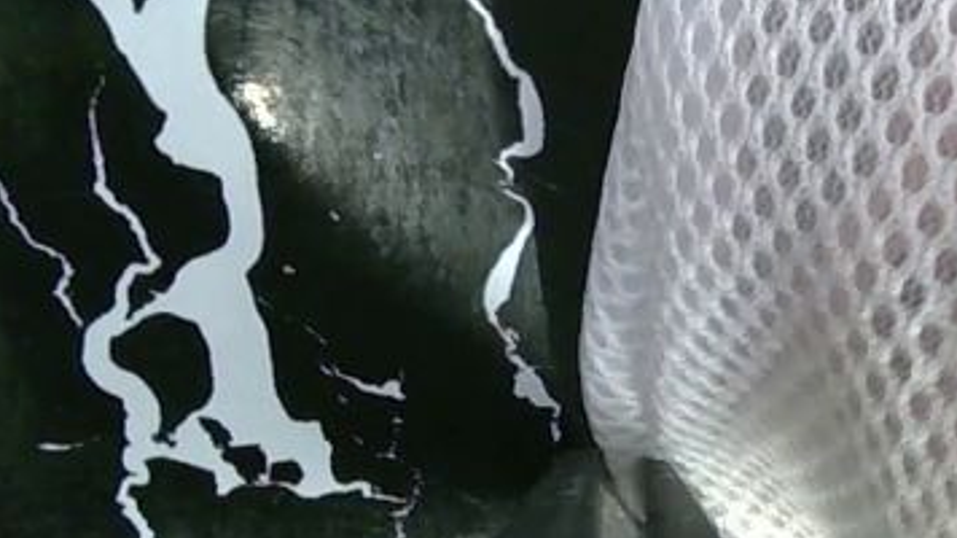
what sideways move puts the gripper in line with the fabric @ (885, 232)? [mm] 29 millimeters to the right
